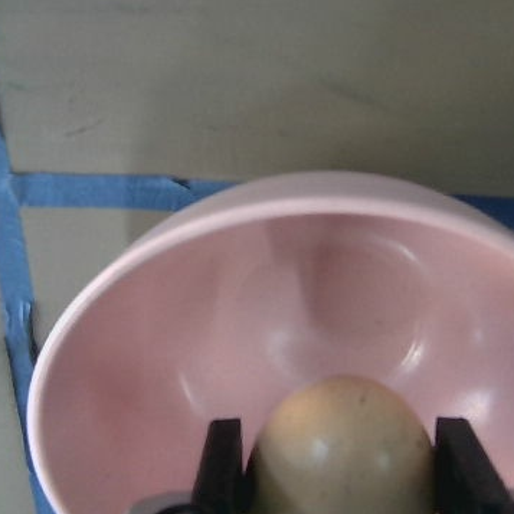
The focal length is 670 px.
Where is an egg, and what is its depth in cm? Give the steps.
Pixel: (341, 458)
Edge pixels: (248, 469), (432, 469)
Size in the image = 432 - 248 = 184 px
True size ~ 3.9 cm
Distance from the camera = focal length * true size / size in the image = 670 * 3.9 / 184 = 14.2 cm
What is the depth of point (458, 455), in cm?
13.6
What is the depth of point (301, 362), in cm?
19.5
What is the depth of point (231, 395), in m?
0.199
